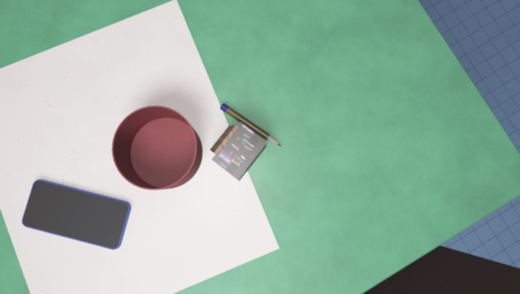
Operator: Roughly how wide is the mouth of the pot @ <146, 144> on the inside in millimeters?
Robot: 105 millimeters
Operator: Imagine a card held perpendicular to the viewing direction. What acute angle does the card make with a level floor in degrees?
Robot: 6 degrees
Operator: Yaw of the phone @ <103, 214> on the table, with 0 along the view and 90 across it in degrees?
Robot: 76 degrees
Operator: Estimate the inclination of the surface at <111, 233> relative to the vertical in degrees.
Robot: 90 degrees
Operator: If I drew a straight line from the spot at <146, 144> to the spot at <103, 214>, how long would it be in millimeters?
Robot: 114 millimeters
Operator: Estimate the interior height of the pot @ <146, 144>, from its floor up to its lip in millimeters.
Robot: 72 millimeters
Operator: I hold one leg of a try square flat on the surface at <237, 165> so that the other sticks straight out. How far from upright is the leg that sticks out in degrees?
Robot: 0 degrees
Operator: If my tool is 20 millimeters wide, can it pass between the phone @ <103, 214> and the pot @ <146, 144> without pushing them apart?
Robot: yep
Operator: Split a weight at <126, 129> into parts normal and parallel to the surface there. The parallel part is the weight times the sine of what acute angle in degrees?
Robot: 88 degrees
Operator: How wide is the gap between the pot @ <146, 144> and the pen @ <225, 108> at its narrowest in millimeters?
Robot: 47 millimeters
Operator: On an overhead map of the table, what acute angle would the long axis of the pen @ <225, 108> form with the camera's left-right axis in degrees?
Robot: 34 degrees
